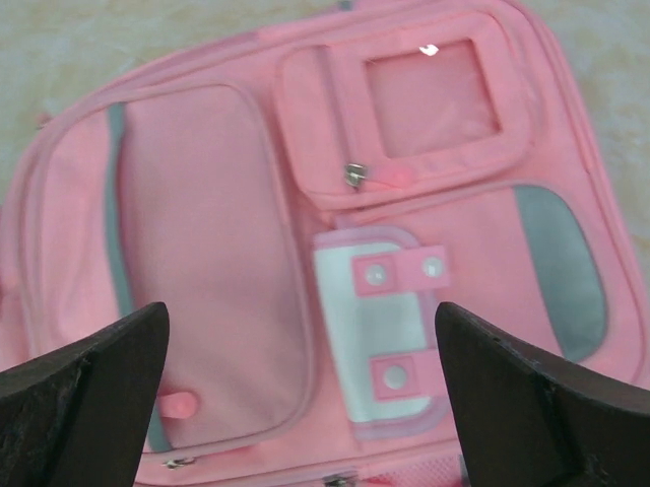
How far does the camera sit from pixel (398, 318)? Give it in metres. 0.247 metres
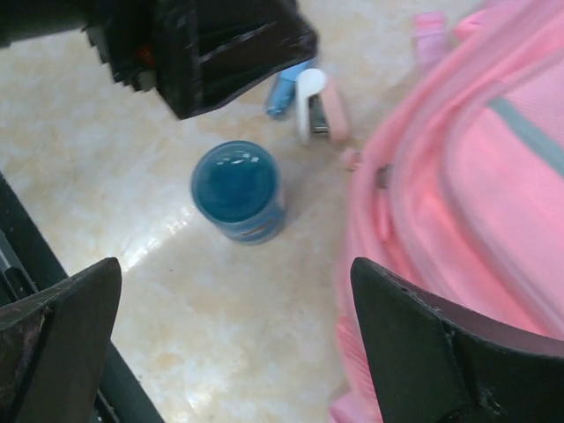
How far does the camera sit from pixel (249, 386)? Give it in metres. 0.293 metres
